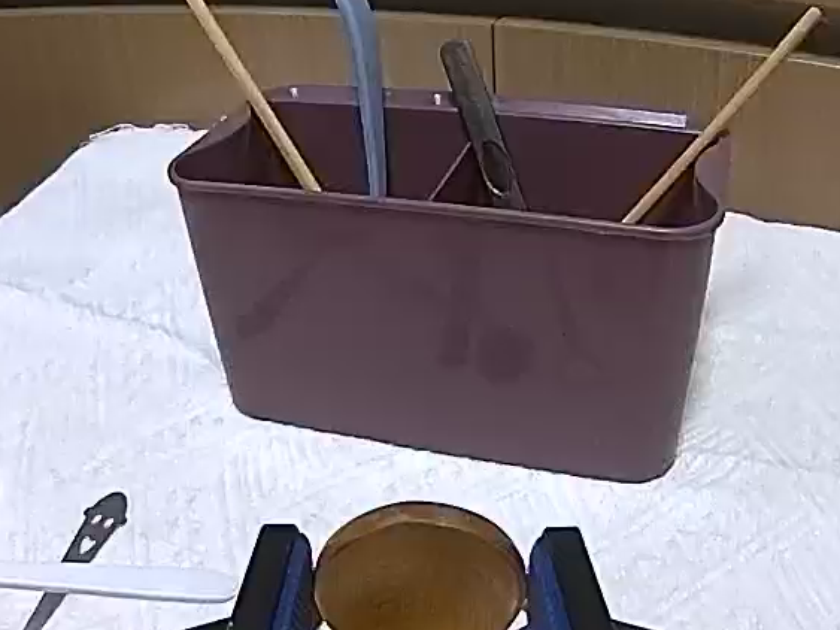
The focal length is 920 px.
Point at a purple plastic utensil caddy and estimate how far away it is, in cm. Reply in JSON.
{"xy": [452, 326], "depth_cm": 30.5}
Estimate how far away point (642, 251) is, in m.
0.27
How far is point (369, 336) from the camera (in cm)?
32.1
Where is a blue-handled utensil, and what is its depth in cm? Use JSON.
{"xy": [352, 2], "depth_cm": 34.0}
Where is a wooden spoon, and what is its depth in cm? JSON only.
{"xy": [420, 588], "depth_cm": 13.0}
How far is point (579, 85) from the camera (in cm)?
46.9
